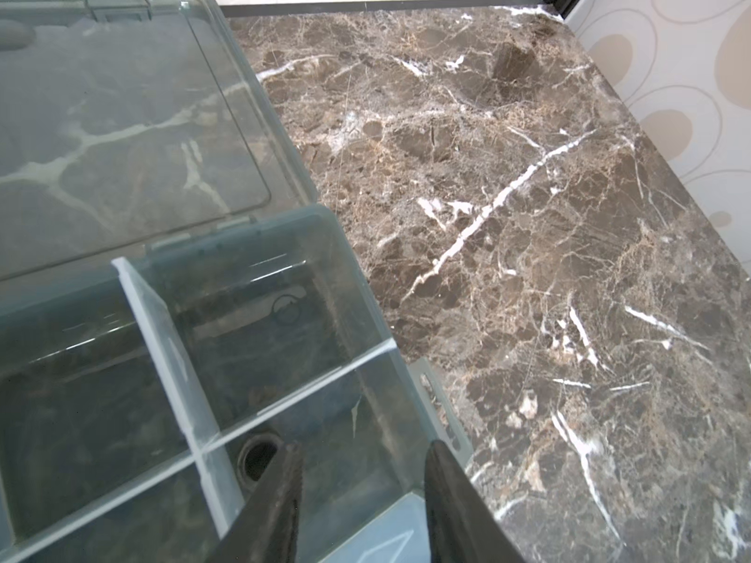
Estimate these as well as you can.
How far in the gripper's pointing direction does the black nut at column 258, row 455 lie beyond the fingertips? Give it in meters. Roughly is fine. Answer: 0.03 m from the fingertips.
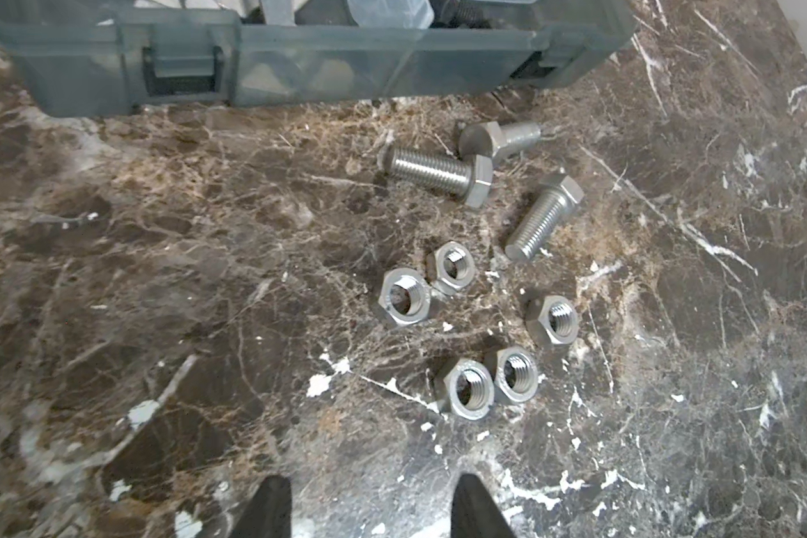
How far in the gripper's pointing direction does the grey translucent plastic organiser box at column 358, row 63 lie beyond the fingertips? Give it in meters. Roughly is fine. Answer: 0.14 m from the fingertips.
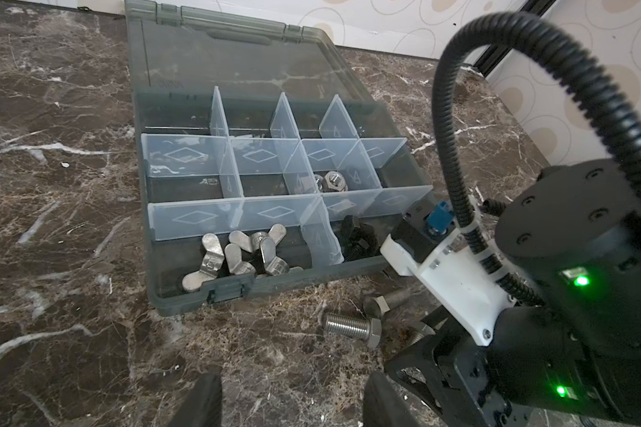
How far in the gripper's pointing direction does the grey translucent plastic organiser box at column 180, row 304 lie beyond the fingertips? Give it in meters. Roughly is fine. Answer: 0.10 m from the fingertips.
